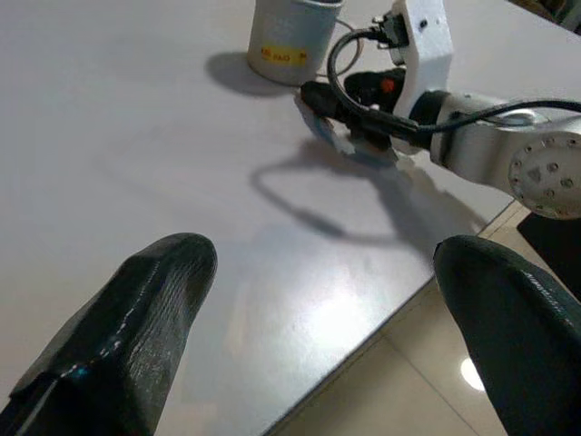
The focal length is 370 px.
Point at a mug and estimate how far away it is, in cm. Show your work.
Location: (290, 35)
Edges: (249, 43), (329, 43)
Apparent size = 329 - 249 = 80 px
Actual size ≈ 7.3 cm
Depth = focal length × actual size / apparent size = 370 × 7.3 / 80 = 33.8 cm
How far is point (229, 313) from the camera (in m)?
0.20
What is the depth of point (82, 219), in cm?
20.3
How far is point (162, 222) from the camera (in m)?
0.22
